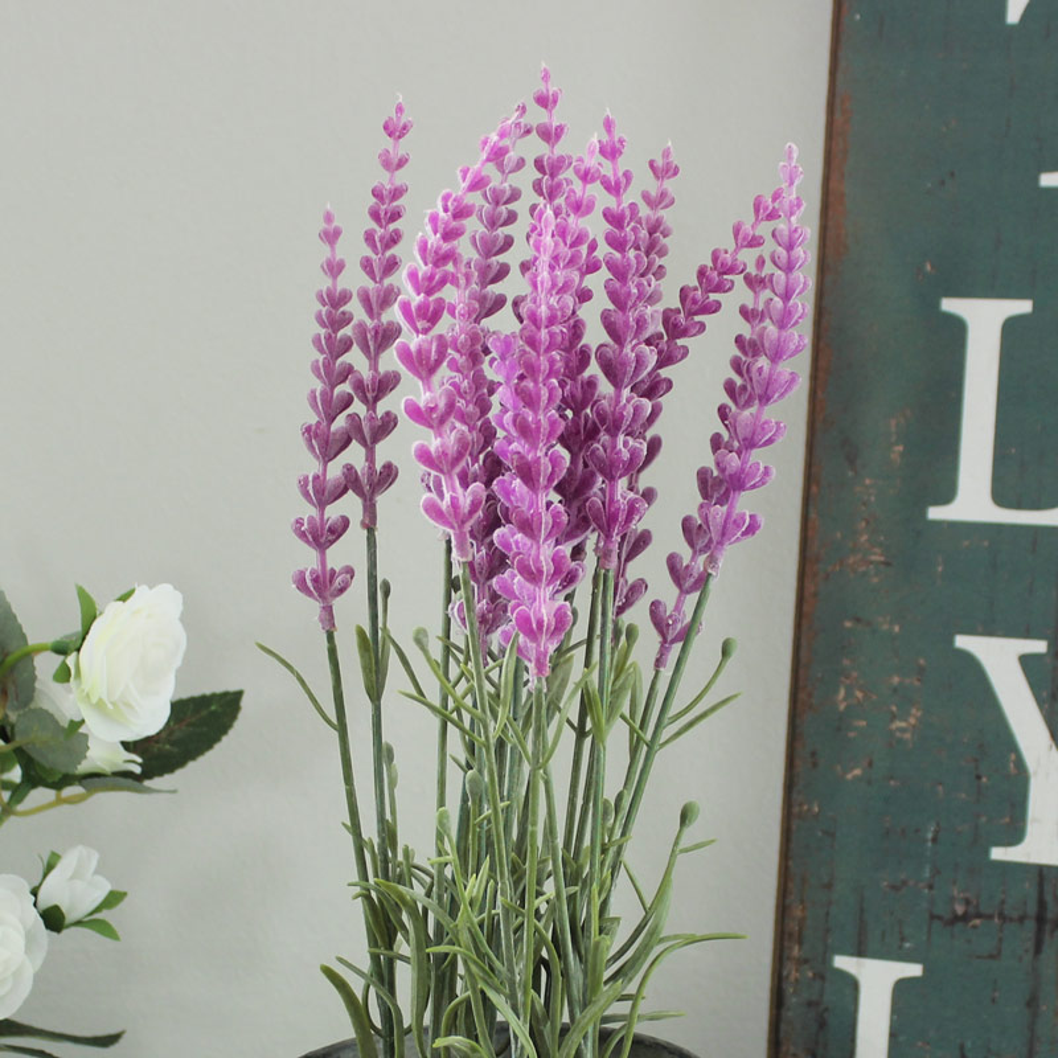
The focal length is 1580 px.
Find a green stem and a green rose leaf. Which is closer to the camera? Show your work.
Green stem: at (442, 800), depth ≈ 38.4 cm
Green rose leaf: at (188, 732), depth ≈ 44.5 cm
Compare the depths: 38.4 < 44.5
Closer to the camera: green stem
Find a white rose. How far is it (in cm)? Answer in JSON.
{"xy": [130, 664], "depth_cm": 40.3}
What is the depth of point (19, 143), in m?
0.490
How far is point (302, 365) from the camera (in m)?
0.488
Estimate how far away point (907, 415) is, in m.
0.440
